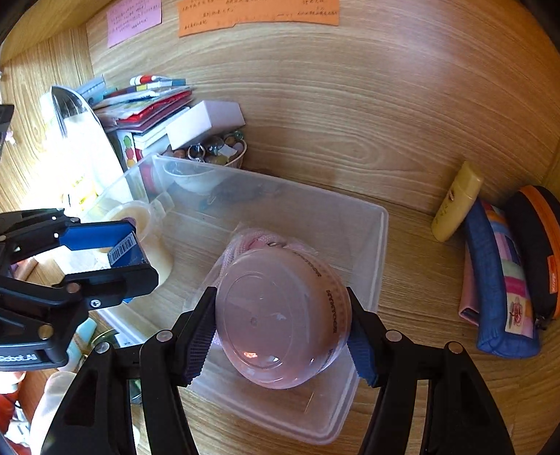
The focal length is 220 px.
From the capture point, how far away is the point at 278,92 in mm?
234

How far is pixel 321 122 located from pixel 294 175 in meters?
0.09

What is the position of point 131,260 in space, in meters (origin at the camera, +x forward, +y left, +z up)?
(0.118, 0.093, -0.020)

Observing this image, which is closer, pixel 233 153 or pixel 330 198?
pixel 330 198

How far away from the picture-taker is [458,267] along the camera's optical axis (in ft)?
0.67

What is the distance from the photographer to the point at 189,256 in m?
0.22

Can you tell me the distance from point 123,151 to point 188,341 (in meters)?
0.27

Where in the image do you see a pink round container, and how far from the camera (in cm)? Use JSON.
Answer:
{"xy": [280, 318], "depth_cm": 7.9}

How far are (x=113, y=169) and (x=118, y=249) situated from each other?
181mm

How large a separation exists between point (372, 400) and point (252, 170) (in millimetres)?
314

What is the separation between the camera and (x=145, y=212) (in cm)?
16.4

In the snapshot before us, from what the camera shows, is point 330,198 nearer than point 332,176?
Yes

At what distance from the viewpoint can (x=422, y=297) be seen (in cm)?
18.3

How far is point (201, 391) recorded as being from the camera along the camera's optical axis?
0.08 metres

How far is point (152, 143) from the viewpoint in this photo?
9.15 inches

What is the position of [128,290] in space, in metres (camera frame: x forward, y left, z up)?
(0.092, 0.077, -0.031)

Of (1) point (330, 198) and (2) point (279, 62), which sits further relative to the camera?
(2) point (279, 62)

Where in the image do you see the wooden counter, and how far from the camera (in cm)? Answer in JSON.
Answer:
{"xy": [419, 285], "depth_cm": 19.3}

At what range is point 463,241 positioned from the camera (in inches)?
9.11

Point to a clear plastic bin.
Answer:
(368, 249)
